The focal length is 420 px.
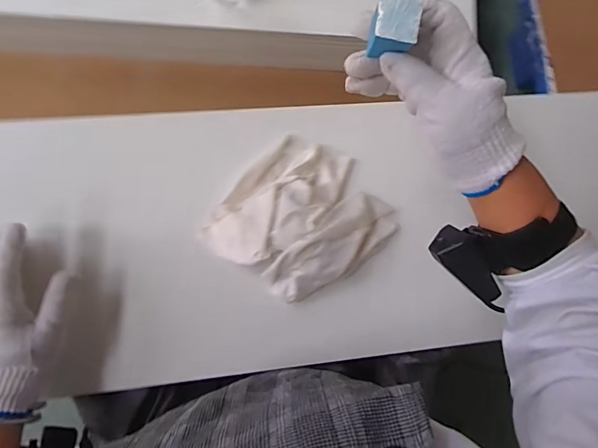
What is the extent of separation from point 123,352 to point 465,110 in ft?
1.276

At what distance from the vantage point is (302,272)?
1.376 feet

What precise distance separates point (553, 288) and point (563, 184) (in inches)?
16.67

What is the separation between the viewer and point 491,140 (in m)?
0.283

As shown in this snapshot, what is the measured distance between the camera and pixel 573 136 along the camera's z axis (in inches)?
24.59

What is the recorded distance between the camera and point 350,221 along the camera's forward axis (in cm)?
43.6

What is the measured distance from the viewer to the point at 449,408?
0.592m

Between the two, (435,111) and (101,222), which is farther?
(101,222)

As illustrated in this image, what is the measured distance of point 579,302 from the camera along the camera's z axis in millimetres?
295

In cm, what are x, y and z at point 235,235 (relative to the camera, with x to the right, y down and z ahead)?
(-6.3, 1.1, 41.7)

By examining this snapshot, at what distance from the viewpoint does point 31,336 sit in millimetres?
362

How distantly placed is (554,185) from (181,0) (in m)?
1.212

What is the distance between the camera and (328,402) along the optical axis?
27.1 cm

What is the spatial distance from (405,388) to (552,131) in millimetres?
551

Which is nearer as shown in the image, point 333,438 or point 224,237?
point 333,438

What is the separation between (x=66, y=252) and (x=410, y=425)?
362mm

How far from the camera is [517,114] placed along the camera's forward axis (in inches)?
26.34

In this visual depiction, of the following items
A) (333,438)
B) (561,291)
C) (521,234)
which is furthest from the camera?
(521,234)

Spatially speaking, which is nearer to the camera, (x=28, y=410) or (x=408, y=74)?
(x=408, y=74)

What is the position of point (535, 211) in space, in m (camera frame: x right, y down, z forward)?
(0.175, -0.009, 0.305)

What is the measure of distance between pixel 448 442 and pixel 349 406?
7.7 centimetres

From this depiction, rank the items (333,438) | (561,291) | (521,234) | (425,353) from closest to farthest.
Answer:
(333,438)
(561,291)
(521,234)
(425,353)

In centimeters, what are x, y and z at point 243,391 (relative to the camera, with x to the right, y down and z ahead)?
(-4.6, 14.0, 34.8)
